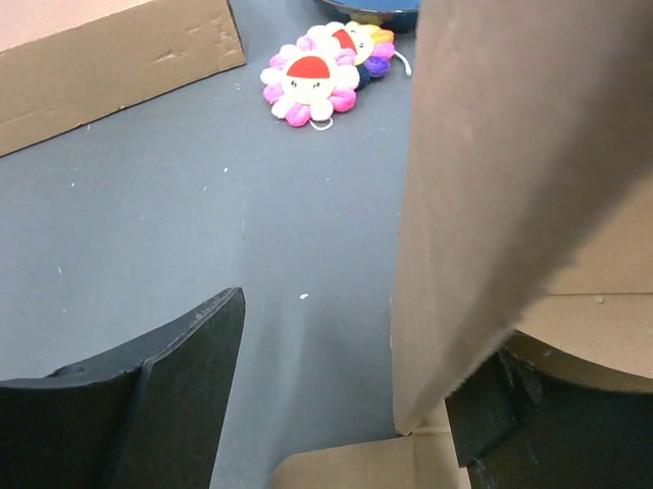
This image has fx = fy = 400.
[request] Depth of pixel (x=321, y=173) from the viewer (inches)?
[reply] 9.6
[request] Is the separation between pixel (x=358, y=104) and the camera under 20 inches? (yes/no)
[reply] Yes.
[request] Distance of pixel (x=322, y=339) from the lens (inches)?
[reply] 7.4
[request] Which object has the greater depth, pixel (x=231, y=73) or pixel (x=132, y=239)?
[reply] pixel (x=231, y=73)
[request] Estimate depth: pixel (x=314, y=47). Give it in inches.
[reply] 10.8
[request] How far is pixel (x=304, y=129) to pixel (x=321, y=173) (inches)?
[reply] 1.7
